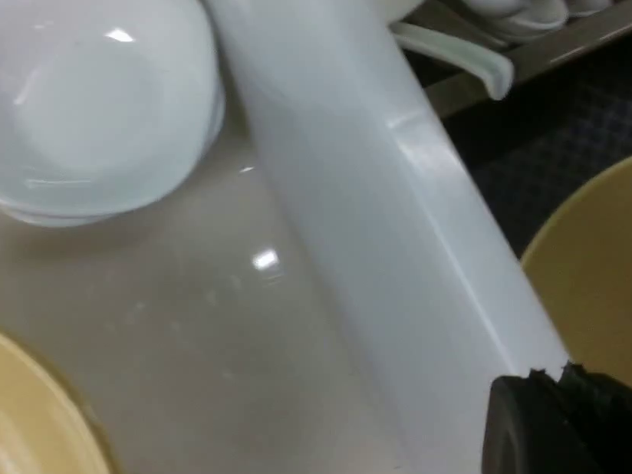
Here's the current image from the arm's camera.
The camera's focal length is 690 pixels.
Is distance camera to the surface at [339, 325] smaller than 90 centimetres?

yes

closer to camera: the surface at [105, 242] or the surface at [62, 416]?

surface at [62, 416]

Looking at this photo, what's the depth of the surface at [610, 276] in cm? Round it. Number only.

36

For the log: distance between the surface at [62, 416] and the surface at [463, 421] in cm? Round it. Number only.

15

